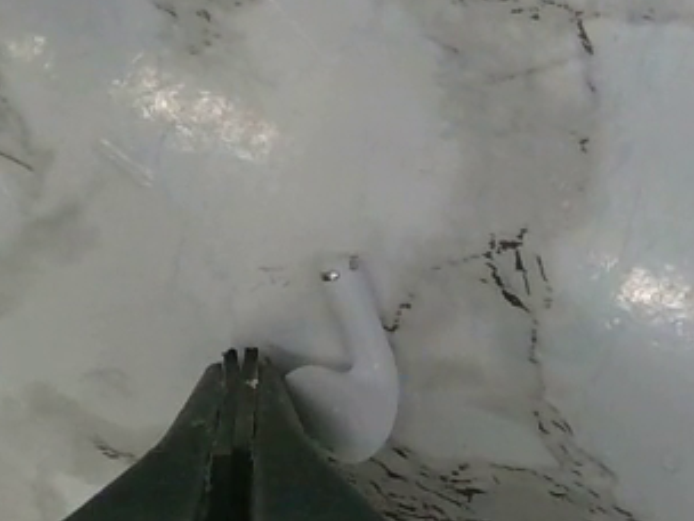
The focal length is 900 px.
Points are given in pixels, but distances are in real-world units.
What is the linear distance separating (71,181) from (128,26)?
0.03m

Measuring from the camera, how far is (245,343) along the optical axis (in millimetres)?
149

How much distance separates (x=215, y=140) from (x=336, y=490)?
0.06 metres

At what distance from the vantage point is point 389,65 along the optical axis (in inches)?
5.14

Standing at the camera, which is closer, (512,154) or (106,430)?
(512,154)

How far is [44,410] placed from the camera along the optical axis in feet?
0.52

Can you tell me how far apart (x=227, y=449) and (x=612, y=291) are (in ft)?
0.21

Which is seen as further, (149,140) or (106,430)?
(106,430)

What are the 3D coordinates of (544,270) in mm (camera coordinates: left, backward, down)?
(-30, -138, 2)

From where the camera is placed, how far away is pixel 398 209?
0.14m

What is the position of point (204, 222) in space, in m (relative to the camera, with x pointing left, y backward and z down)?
(0.023, -0.143, -0.006)

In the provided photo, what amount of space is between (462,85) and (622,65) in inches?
0.86

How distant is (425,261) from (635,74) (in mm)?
40

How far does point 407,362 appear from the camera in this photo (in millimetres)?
147

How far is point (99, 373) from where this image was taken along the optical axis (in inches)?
6.10

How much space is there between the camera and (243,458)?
0.10 meters

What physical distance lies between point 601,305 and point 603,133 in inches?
1.04

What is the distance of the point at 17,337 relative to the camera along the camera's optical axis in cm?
15.5

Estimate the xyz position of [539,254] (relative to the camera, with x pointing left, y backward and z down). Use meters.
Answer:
(-0.029, -0.138, -0.001)

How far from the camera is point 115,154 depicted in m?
0.14

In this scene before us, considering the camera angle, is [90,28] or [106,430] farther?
[106,430]
